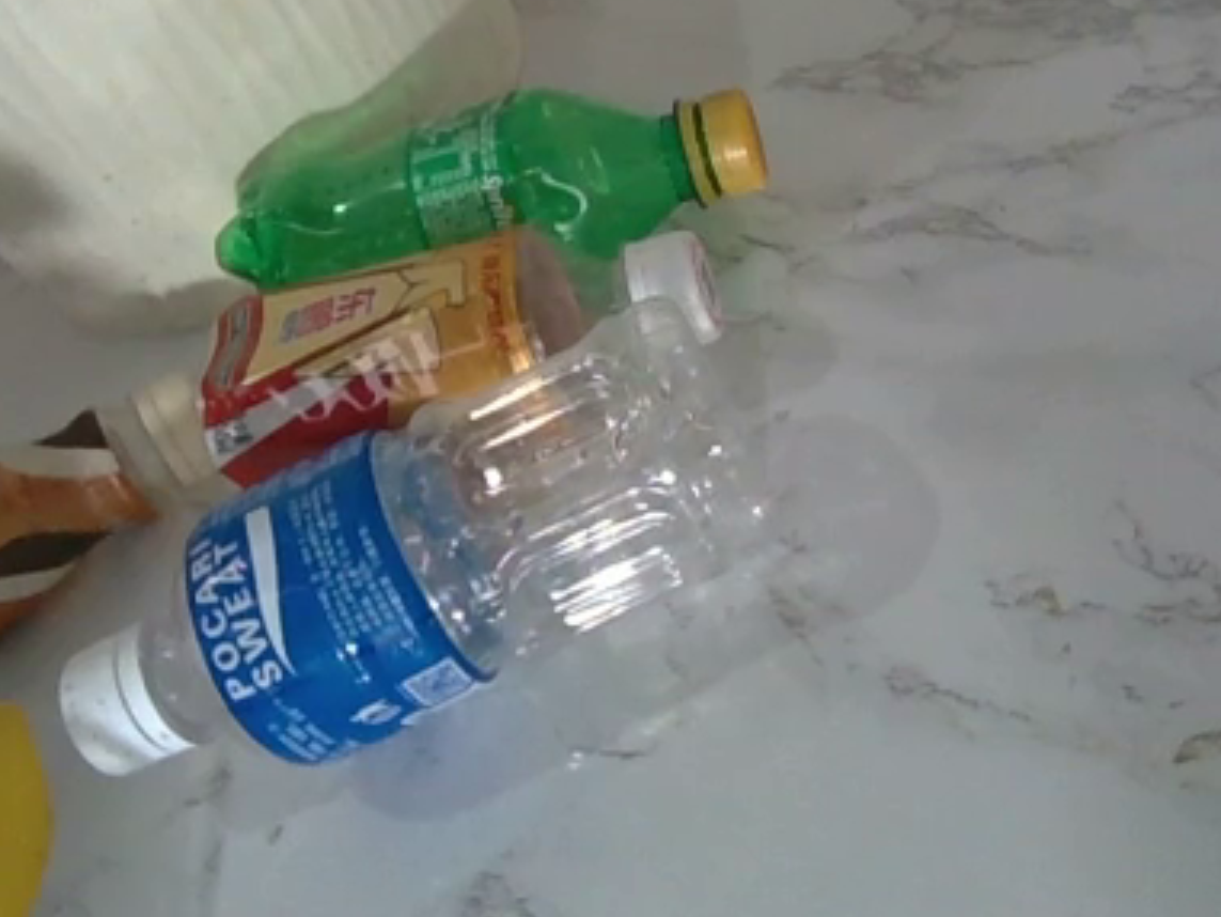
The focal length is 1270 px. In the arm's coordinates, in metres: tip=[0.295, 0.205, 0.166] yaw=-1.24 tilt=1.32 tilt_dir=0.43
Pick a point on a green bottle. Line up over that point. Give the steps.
Green bottle: at (588, 171)
Spot straight below the gripper: below the image
Error right in the image ≈ -0.060 m
Error up in the image ≈ 0.242 m
Image right, in the arm's axes = (cos(yaw), sin(yaw)) = (cos(-1.24), sin(-1.24)) = (0.325, -0.946)
Image up, in the arm's axes = (-sin(yaw), cos(yaw)) = (0.946, 0.325)
Move = error right × image right + error up × image up = -0.060 × (0.325, -0.946) + 0.242 × (0.946, 0.325) = (0.209, 0.135) m
Target = tip + move = (0.295, 0.205) + (0.209, 0.135) = (0.504, 0.340) m
Length of the move = √(0.209² + 0.135²) = 0.249 m
Lined up to begin with (within 0.02 m)? 0.249 ≥ 0.02, so no
